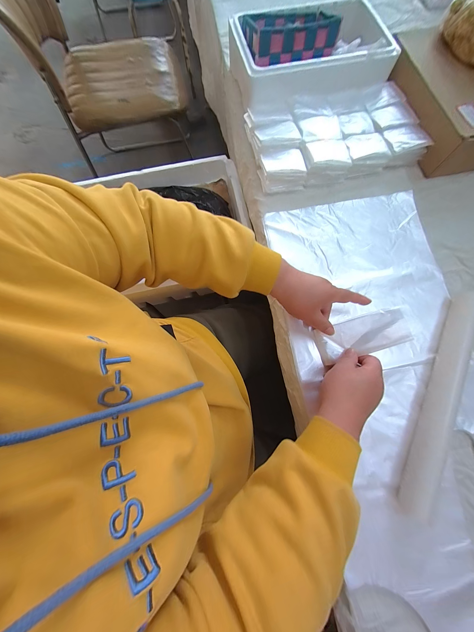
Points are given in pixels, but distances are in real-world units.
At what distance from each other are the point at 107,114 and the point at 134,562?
112.9 centimetres

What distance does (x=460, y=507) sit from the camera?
1.029ft

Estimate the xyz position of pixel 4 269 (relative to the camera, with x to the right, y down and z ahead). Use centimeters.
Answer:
(-15.3, -3.1, 14.3)

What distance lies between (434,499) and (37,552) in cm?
45.7

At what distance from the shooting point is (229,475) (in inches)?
12.91

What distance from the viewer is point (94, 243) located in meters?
0.214

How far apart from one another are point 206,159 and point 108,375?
1.918ft

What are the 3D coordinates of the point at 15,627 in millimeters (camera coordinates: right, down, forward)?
(-95, 134, 93)

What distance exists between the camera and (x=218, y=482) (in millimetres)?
320

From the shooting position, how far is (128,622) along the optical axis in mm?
123

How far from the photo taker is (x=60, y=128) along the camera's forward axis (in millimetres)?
1255

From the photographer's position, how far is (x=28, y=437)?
0.116 metres

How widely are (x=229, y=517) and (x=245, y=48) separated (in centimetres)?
79.8

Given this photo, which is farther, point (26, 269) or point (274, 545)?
point (274, 545)

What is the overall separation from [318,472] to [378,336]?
21.4cm

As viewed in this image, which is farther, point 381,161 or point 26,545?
point 381,161

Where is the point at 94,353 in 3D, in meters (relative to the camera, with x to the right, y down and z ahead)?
(-0.108, 0.028, 0.164)

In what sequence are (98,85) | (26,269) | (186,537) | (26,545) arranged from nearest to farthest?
(26,545) < (26,269) < (186,537) < (98,85)

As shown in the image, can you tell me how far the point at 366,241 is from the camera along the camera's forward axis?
417 millimetres

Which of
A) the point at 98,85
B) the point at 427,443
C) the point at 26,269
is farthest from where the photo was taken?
the point at 98,85

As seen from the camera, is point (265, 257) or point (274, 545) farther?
point (265, 257)

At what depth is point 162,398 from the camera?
0.201 m

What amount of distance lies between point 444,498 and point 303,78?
2.523 ft
